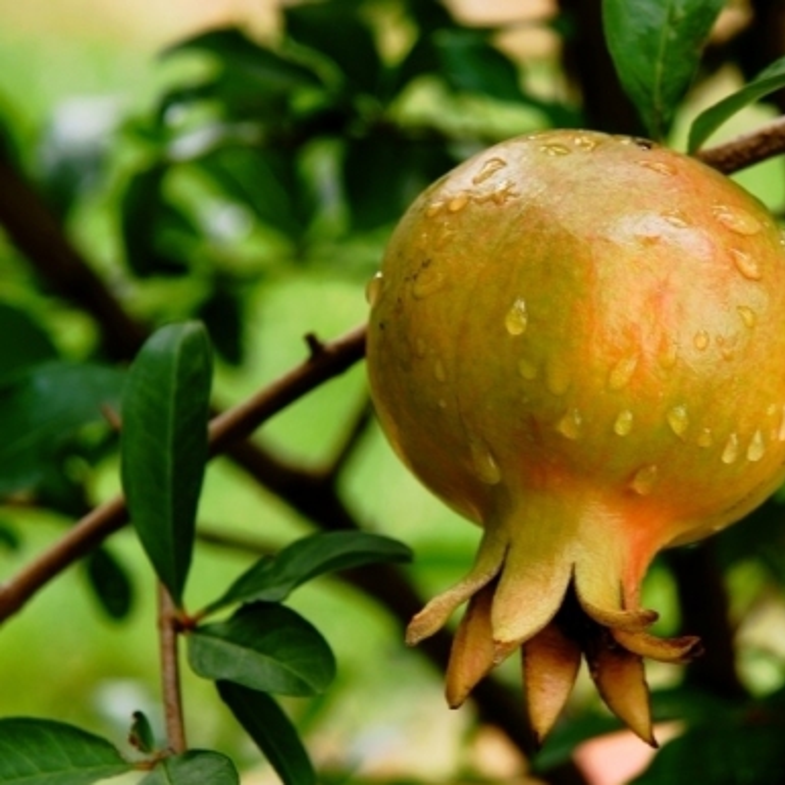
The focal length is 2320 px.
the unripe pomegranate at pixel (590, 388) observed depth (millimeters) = 323
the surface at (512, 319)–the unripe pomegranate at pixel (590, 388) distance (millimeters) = 15
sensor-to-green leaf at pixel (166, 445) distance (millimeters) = 378
